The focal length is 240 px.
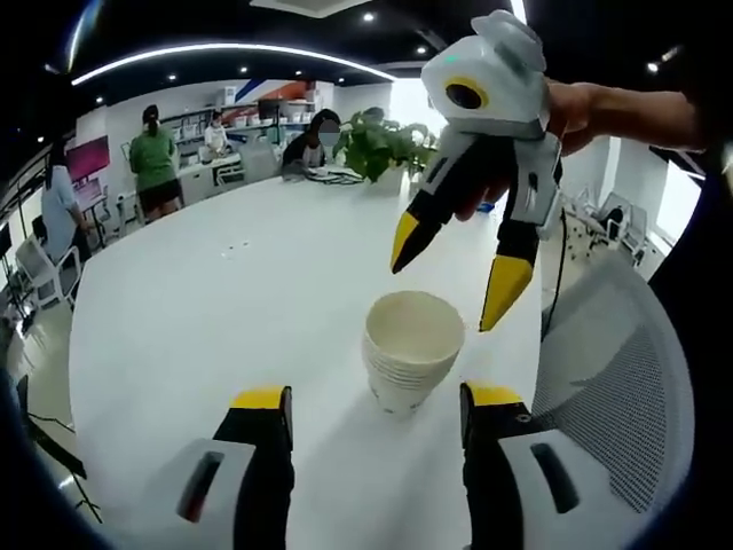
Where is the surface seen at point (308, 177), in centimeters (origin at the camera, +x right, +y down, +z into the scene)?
(-29.9, -46.0, 104.2)

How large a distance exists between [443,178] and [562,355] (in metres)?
0.36

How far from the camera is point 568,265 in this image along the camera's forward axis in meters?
2.17

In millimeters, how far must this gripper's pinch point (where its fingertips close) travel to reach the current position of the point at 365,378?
144

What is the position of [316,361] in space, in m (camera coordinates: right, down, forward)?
(-0.066, 0.101, 0.268)

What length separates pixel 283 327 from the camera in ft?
1.01

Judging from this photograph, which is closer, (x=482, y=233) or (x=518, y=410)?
(x=518, y=410)

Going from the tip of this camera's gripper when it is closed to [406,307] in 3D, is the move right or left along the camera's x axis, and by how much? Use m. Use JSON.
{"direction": "right", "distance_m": 0.029}

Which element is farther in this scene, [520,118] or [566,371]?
[566,371]

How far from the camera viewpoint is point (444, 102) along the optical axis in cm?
12.2

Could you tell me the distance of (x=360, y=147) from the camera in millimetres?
751

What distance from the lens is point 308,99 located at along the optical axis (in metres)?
4.93

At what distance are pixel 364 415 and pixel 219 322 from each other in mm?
245

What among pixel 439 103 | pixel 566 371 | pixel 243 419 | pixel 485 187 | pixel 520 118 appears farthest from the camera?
pixel 566 371

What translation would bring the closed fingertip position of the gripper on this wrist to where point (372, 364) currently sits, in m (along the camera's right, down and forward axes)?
(0.003, 0.013, 0.041)

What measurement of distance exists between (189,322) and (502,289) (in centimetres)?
39.9

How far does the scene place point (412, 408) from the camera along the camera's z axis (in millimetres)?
222

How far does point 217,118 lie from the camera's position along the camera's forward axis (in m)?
3.14

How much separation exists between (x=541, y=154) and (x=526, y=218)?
46 mm

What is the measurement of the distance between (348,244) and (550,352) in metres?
0.45

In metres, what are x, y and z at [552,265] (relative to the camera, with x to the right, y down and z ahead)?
(1.984, -0.113, 2.137)

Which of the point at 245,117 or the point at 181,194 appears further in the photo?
the point at 245,117

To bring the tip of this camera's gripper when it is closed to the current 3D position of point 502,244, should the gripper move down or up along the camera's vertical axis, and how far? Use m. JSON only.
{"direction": "up", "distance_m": 0.069}

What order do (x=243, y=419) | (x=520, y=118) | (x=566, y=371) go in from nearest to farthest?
(x=243, y=419), (x=520, y=118), (x=566, y=371)

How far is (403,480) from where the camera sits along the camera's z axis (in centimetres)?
15.8

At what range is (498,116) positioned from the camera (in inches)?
4.28

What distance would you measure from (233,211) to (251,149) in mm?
1394
